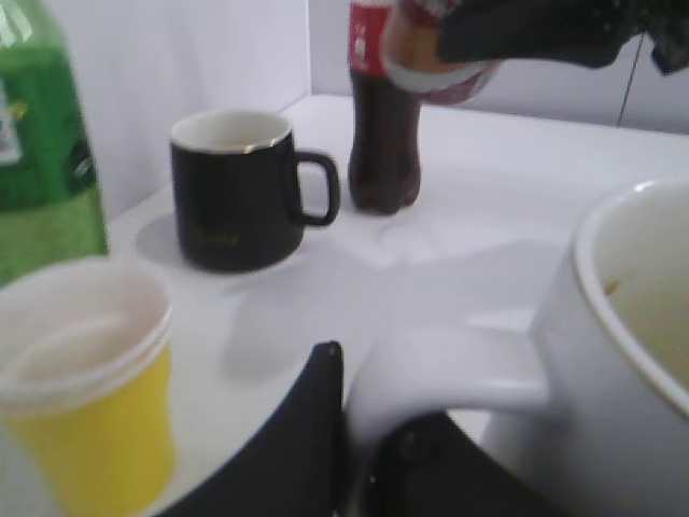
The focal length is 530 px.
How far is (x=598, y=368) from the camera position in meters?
0.069

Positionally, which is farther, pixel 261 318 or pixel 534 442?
pixel 261 318

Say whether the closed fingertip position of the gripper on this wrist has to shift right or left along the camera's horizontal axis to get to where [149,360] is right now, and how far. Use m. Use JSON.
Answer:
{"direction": "left", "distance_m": 0.069}

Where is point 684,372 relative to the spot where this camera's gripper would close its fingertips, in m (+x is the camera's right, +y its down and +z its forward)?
(0.075, -0.002, 0.001)

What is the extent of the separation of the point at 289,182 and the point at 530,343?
0.929ft

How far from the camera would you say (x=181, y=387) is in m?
0.274

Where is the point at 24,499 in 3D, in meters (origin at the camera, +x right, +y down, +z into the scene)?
(-0.133, 0.107, 0.221)

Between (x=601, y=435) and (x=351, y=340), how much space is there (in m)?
0.236

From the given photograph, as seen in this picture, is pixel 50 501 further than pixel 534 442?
Yes

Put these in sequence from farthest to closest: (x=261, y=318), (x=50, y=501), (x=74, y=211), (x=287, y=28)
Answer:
(x=287, y=28)
(x=261, y=318)
(x=74, y=211)
(x=50, y=501)

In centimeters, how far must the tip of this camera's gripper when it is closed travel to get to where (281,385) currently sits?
16.4

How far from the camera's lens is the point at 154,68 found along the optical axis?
43.5cm

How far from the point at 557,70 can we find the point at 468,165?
205mm

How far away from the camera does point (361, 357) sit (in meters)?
0.292

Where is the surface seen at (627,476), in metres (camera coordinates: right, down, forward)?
(0.037, 0.031, 0.069)

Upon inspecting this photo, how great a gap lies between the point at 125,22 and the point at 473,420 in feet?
1.196

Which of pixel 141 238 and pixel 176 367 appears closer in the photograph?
pixel 176 367

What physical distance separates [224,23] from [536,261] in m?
0.362

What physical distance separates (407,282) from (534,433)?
0.264 meters

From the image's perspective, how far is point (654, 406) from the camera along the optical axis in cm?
6.3

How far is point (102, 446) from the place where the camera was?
188mm

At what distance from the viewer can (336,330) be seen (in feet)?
1.021

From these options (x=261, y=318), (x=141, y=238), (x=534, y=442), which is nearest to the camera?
(x=534, y=442)

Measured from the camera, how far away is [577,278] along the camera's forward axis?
7.7cm

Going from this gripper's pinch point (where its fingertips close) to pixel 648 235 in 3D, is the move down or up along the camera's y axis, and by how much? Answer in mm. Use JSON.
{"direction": "up", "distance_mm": 33}

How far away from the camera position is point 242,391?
0.271 m

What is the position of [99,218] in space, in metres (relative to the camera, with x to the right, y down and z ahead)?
(-0.125, -0.011, 0.272)
